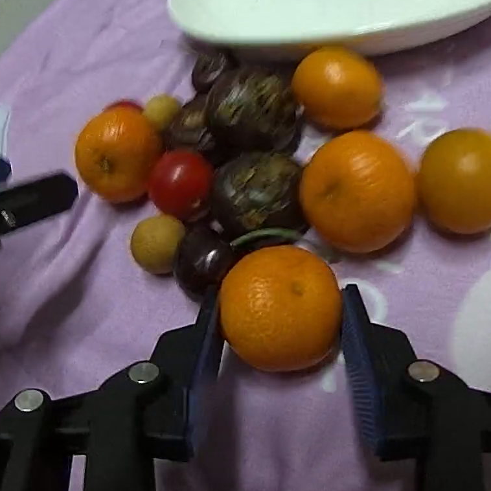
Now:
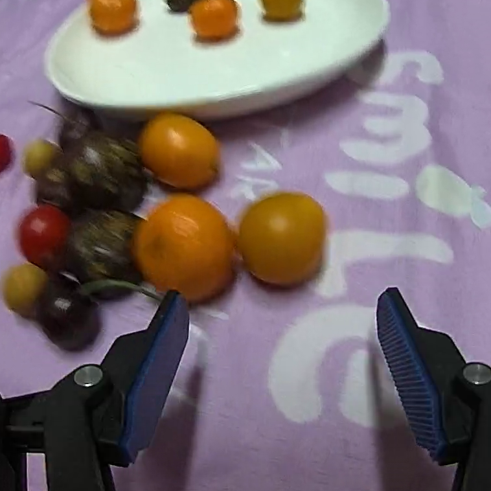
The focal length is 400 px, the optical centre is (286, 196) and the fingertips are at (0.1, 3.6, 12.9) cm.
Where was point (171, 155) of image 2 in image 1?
[330, 92]
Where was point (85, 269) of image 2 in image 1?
[236, 217]
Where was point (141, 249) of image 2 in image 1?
[308, 192]
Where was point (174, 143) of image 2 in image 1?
[334, 78]
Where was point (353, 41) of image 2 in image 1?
out of view
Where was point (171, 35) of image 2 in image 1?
out of view
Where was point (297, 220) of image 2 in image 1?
[486, 160]
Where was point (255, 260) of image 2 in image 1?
[438, 204]
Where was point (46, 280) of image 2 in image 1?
[184, 232]
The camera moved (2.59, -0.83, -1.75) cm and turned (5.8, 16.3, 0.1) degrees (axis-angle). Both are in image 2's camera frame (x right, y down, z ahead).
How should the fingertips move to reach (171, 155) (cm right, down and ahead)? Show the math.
Same point in image 1: (330, 92)
Lens distortion: too large to triangulate
Estimated depth ≈ 17.8 cm
Right of the camera ≈ -5.3 cm
Down from the camera ≈ -1.9 cm
From the fingertips = (right, down, depth) - fingertips = (-5.3, -1.9, 17.8) - (0.1, 3.6, 12.9) = (-5.4, -5.5, 4.9) cm
Between the fingers? no
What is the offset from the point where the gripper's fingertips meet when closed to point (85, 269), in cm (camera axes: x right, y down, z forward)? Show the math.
Same point in image 1: (236, 217)
Lens distortion: too large to triangulate
Estimated depth ≈ 14.9 cm
Right of the camera ≈ -8.3 cm
Down from the camera ≈ 3.0 cm
From the fingertips = (right, down, depth) - fingertips = (-8.3, 3.0, 14.9) - (0.1, 3.6, 12.9) = (-8.4, -0.6, 2.0) cm
Between the fingers? no
